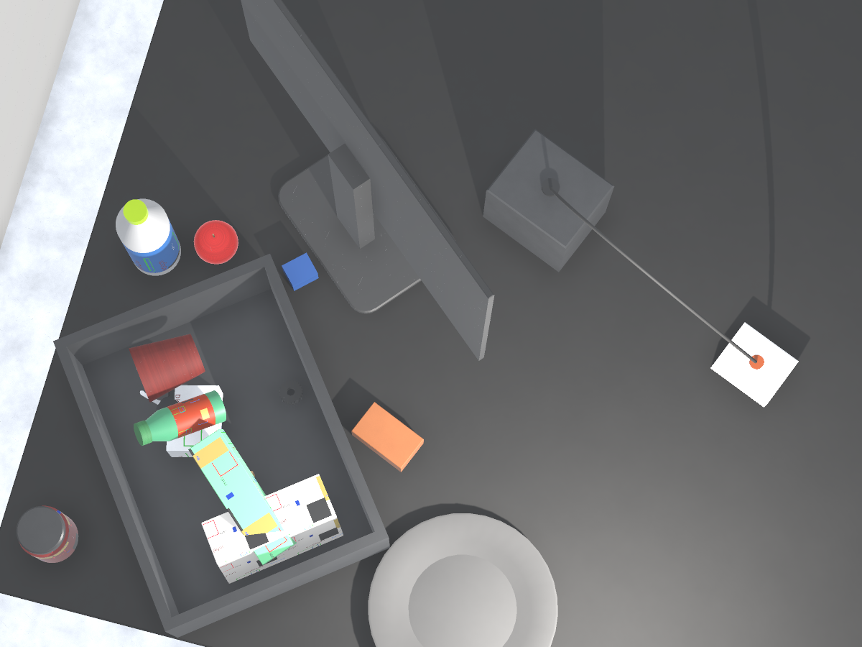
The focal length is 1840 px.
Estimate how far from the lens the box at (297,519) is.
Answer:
2.33m.
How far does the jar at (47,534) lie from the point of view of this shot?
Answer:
2.33m.
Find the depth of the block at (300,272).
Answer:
2.48m.
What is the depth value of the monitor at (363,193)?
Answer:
2.29m.
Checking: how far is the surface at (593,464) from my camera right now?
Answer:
2.45m.
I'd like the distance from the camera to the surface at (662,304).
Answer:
2.50m.
